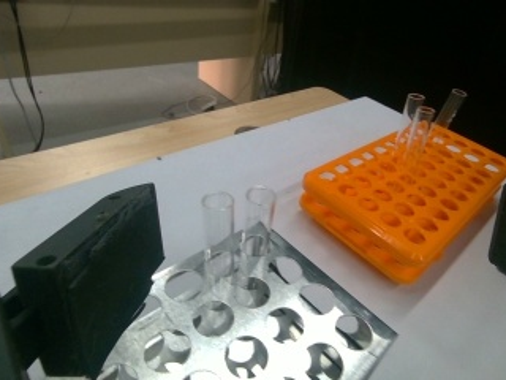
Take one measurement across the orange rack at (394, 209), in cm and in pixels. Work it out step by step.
Physical size ≈ 12.5 cm
Opposite edges: (362, 147), (459, 231)
Size in the image = √((459 - 362)² + (231 - 147)²) = 128 px
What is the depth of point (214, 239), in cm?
16.9
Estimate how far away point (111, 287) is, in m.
0.070
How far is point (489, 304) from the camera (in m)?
0.286
